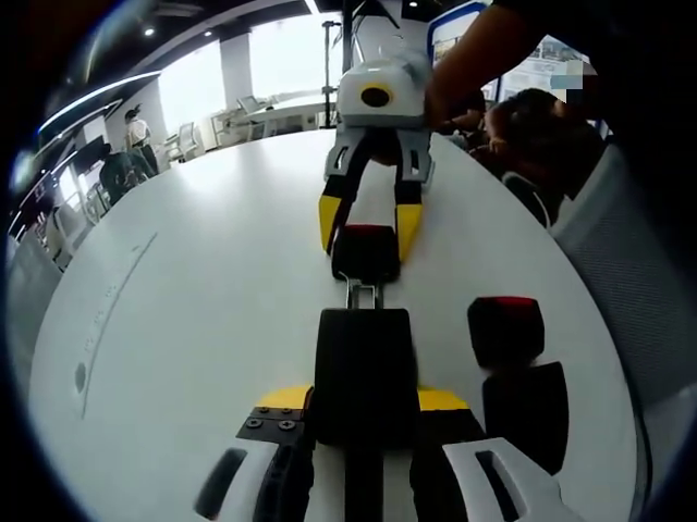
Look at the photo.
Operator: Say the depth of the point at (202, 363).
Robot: About 12.8 centimetres.
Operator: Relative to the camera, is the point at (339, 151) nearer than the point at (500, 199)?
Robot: Yes.
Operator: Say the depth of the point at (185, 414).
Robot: About 10.1 centimetres.
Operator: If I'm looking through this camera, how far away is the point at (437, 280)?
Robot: About 18.2 centimetres.
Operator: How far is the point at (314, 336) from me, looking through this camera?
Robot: About 14.8 centimetres.
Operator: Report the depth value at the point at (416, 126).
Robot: About 17.9 centimetres.
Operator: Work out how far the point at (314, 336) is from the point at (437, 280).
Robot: About 10.6 centimetres.
